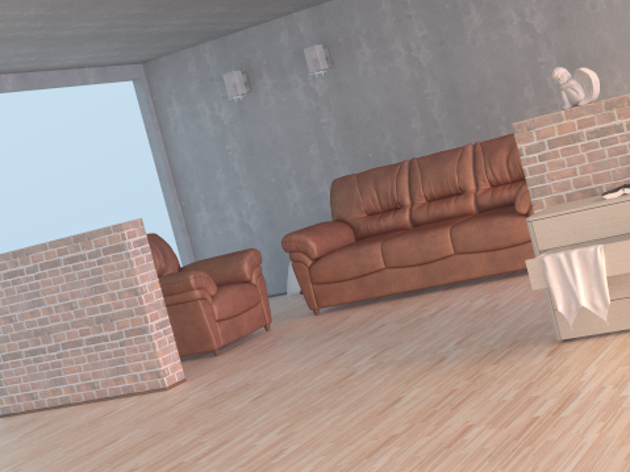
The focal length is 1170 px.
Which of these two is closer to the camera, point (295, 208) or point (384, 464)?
point (384, 464)

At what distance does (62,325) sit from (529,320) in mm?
3022

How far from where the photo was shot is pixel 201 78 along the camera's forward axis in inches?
434

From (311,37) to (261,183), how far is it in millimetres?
1459

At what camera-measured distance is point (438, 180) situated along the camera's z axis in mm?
8923

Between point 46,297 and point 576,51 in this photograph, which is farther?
point 576,51

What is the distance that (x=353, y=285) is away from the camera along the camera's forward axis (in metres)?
8.64

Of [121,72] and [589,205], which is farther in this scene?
[121,72]

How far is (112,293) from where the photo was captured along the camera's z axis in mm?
7264

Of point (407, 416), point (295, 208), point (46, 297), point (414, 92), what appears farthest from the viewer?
point (295, 208)

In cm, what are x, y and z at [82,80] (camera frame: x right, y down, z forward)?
(-208, -139, 1052)

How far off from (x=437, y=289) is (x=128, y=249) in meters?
2.45

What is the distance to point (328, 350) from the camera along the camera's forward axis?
7075mm

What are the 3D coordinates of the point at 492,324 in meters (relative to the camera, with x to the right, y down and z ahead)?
(0.99, 0.49, 6.46)

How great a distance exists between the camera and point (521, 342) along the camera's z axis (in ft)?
18.8

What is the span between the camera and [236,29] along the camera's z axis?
1056cm

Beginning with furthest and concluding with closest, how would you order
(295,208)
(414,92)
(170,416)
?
(295,208), (414,92), (170,416)

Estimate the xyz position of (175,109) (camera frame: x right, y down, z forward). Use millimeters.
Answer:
(-1332, -1211, 11232)

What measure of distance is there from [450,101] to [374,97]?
0.72 m

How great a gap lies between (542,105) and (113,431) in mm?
4839

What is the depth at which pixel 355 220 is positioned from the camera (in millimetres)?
9282

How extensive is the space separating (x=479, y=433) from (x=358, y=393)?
135cm

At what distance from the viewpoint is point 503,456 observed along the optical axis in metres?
3.89
